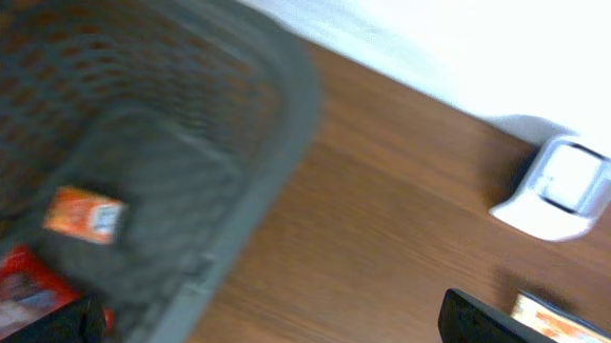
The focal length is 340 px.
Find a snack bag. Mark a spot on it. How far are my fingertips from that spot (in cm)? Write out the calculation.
Where the fingertips would meet: pixel (271, 310), depth ≈ 9.5 cm
Snack bag: pixel (82, 215), depth ≈ 40.8 cm
Forward = object depth - fingertip depth = 40.8 - 9.5 = 31.3 cm
Right of the fingertips ≈ -22.9 cm
Down from the fingertips ≈ -0.3 cm
Distance = √(forward² + right² + down²) = √(31.3² + (-22.9)² + (-0.3)²) = 38.8 cm
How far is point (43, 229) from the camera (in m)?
0.425
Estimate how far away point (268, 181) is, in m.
0.204
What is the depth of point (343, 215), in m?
0.493
